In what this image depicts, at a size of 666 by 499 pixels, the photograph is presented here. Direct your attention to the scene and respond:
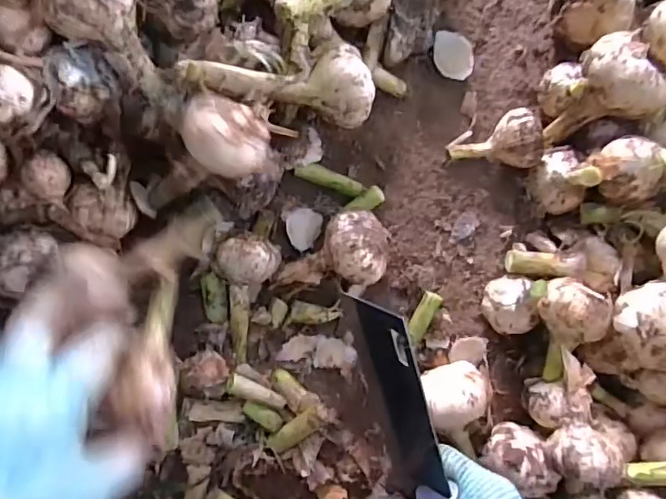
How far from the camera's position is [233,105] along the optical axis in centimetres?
33.7

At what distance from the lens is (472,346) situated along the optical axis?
41.7cm

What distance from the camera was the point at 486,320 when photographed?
424 millimetres

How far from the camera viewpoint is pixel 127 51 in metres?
0.33

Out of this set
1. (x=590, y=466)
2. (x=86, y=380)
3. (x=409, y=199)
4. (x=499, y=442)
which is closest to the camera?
(x=86, y=380)

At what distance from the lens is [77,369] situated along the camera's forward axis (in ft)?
0.81

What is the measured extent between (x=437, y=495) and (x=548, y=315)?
0.510 ft

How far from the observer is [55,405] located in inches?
9.00

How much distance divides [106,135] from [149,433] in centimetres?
20.5

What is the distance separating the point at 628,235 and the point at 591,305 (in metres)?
0.07

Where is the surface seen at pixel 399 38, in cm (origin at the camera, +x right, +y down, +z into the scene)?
(5.3, -16.7, 40.6)

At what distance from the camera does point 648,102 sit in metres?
0.37

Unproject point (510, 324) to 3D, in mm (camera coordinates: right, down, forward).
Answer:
(140, 59, 398)

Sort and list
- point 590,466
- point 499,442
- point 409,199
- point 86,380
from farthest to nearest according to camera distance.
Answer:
point 409,199
point 499,442
point 590,466
point 86,380

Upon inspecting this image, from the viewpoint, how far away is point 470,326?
1.392ft

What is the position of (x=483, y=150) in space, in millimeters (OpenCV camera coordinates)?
(124, -82, 420)

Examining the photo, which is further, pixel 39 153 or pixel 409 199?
pixel 409 199

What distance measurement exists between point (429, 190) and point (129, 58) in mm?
243

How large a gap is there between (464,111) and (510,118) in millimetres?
45

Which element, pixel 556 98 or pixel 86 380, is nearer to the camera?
pixel 86 380

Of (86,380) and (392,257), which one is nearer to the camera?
(86,380)

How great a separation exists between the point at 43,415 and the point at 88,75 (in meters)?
0.22

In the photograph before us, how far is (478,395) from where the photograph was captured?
0.37 m
